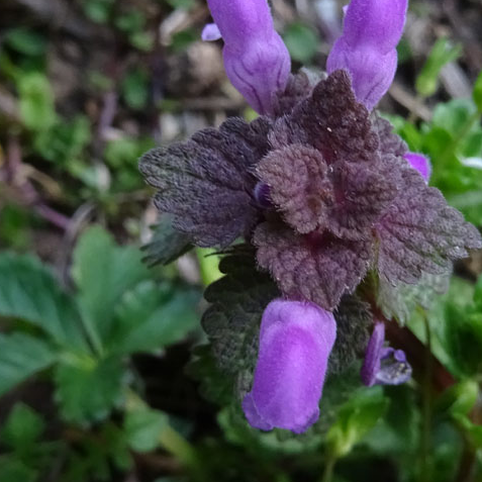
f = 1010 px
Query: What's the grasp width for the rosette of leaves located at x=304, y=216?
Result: 0.023 m
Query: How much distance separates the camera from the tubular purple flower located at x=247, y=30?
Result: 0.076 m
